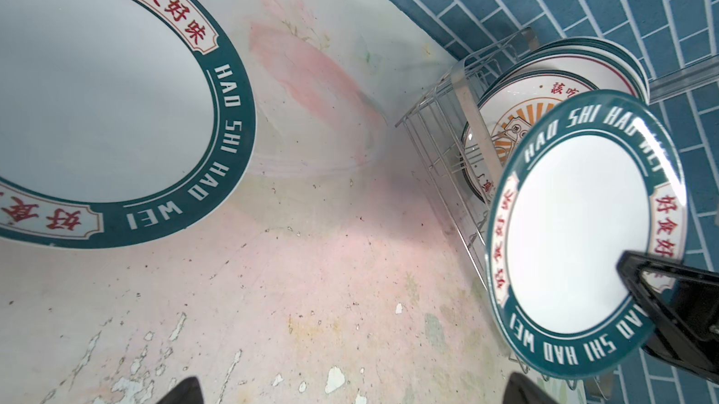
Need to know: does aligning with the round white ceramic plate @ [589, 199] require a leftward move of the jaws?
no
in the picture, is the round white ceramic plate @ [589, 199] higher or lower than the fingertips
higher
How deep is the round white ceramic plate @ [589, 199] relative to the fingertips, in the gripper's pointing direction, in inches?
5.2
